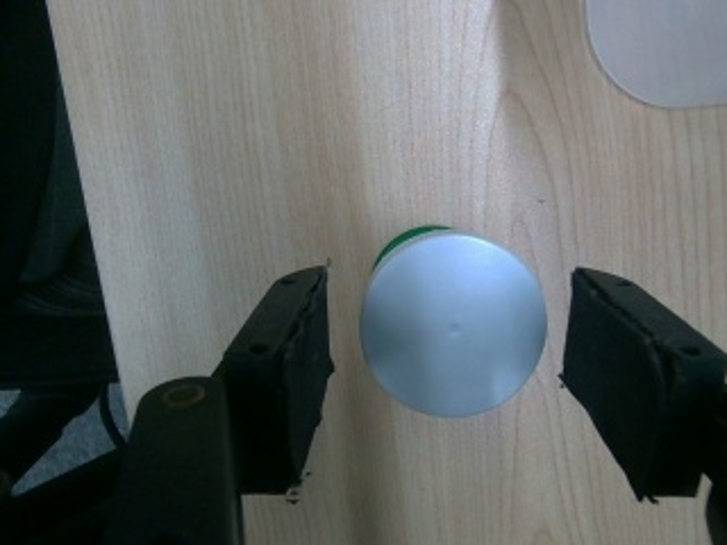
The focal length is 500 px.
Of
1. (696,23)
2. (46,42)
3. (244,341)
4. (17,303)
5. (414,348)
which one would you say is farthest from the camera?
(17,303)

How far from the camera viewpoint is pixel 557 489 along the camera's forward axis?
162 millimetres

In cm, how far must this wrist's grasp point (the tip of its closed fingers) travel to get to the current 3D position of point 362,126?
6.7

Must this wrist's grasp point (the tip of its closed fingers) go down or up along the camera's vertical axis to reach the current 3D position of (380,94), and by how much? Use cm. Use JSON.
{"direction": "up", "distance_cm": 6.0}

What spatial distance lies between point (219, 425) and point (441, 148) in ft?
0.365

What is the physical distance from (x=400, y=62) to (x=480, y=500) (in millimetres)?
144

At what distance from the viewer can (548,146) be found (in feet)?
0.483

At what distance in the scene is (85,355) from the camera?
1.073 feet

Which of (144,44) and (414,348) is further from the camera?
(144,44)

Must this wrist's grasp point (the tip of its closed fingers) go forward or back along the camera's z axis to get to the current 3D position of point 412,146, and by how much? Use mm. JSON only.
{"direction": "forward", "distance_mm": 39}

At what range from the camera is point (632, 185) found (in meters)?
0.147

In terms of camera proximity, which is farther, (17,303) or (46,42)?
(17,303)

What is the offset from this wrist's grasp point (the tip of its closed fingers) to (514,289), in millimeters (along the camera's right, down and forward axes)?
(13, -3, -12)

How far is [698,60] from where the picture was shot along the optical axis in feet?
0.462

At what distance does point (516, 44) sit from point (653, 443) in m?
0.120

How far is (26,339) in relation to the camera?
0.322 meters

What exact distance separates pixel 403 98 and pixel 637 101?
2.83 inches

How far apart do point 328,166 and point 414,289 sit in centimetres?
6.5

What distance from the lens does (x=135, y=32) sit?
0.493 ft

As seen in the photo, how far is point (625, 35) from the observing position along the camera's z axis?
5.56 inches

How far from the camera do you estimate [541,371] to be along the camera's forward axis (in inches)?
6.18

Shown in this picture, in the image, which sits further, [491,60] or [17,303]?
[17,303]

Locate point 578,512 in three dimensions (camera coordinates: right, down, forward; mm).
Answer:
(74, 82, 163)

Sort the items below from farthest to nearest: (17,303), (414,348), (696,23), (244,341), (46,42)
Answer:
(17,303) > (46,42) > (696,23) > (414,348) > (244,341)

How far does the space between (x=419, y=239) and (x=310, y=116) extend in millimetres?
68

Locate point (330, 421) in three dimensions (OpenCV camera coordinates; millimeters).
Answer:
(-10, 49, 163)

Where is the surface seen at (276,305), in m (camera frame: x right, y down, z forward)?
(-0.015, 0.006, 0.087)
